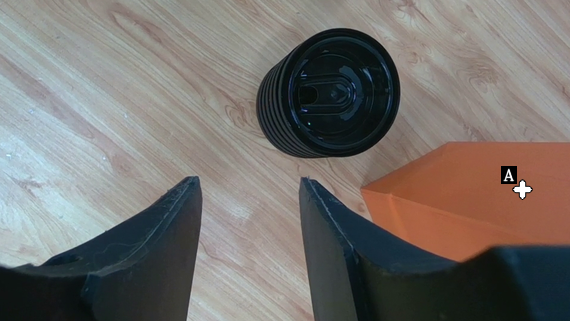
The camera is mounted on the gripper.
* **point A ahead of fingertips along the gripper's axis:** 4 cm
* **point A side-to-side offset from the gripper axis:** 17 cm to the right
